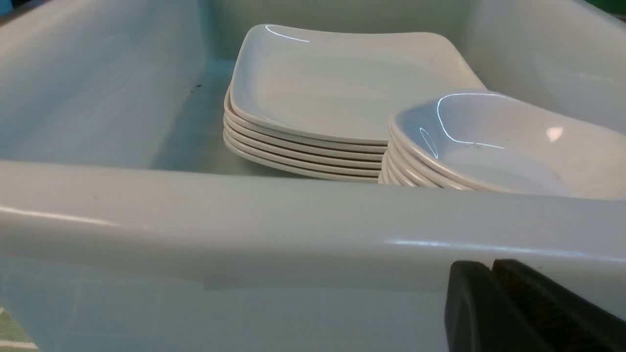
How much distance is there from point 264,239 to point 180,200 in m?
0.028

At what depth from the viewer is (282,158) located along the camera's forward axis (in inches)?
13.75

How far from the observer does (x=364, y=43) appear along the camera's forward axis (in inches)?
19.77

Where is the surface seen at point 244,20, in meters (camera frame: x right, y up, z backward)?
(-0.091, 0.210, -0.576)

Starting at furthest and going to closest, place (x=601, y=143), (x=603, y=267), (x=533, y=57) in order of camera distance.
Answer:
(x=533, y=57) → (x=601, y=143) → (x=603, y=267)

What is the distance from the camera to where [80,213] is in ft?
0.397

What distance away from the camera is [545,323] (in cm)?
9.0

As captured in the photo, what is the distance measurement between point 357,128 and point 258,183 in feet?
0.823

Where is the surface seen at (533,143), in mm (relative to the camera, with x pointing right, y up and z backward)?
(132, 23, -268)

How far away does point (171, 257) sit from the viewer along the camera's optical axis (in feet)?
0.404

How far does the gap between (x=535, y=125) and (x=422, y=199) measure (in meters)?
0.183

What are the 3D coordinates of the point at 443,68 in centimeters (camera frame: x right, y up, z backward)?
(13.7, 12.0, -47.2)

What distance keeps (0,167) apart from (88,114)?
7.03 inches

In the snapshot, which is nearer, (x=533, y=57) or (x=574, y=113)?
(x=574, y=113)

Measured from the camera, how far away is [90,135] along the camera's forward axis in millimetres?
297

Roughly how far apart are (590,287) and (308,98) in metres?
0.311

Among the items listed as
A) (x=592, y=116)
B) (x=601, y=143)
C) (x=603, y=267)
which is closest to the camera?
(x=603, y=267)

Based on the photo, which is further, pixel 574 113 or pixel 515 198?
pixel 574 113

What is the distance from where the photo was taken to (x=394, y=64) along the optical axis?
18.75 inches

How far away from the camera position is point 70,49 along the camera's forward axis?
273 mm

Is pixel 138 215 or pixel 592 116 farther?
pixel 592 116

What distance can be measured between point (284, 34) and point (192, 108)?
13.0cm

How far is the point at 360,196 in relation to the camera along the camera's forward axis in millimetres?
129
